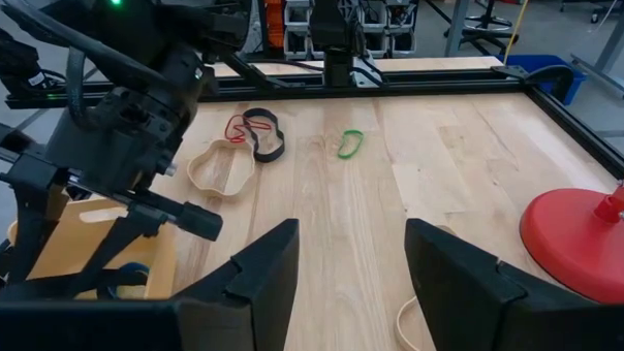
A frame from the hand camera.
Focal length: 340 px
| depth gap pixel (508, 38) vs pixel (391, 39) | 0.731m |
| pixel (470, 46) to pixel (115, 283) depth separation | 2.513m |
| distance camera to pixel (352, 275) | 0.344m |
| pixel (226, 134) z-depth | 0.554m |
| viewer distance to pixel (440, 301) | 0.081m |
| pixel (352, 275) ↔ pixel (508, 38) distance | 3.268m |
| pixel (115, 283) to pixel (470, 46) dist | 3.210m |
